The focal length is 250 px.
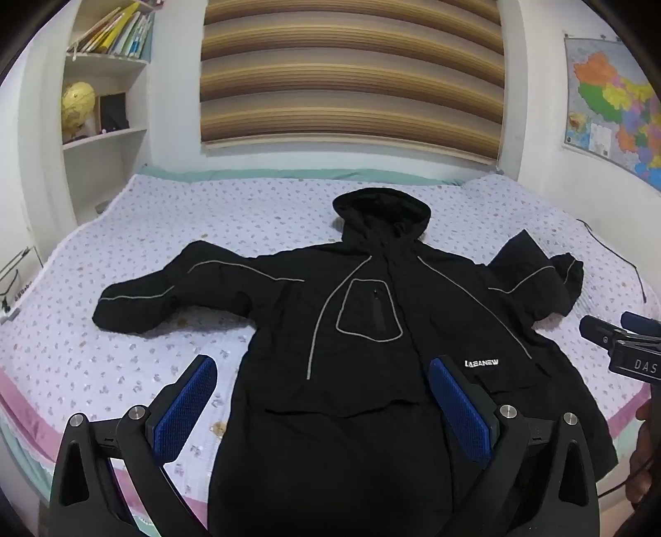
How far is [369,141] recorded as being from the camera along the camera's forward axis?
0.84 meters

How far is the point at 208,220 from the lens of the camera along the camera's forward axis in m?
0.70

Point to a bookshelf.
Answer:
[108, 83]

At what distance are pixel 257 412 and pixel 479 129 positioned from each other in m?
1.17

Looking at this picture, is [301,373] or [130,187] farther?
[130,187]

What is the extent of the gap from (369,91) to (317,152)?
31.6cm

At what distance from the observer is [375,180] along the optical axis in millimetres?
927

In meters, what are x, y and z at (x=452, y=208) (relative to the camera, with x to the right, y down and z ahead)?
(0.461, -0.268, 0.834)

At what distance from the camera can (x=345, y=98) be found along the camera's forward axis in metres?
0.74

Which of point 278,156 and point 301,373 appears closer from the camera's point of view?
point 301,373

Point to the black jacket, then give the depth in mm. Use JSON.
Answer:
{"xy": [364, 331], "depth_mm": 363}

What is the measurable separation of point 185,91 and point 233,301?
0.95m

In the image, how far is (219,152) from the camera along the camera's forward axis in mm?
877

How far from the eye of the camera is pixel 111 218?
25.40 inches

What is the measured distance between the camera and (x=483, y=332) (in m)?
0.34

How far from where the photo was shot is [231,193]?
82.4 cm

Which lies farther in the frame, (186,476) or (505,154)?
(505,154)

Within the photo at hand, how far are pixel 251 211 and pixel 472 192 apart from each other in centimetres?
85.9

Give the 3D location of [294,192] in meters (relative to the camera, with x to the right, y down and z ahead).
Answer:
(-0.111, -0.306, 0.844)
